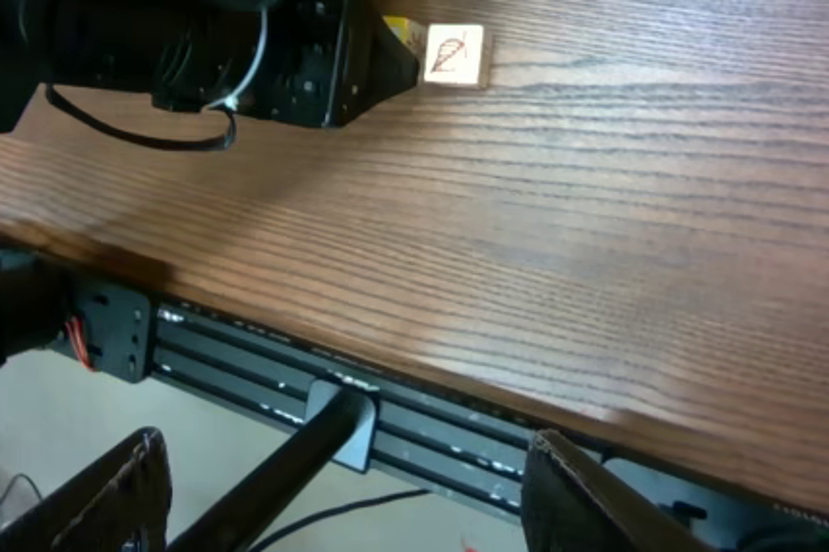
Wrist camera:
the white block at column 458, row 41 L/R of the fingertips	right
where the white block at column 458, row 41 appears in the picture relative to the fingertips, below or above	above
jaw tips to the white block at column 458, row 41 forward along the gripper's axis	27.3 centimetres
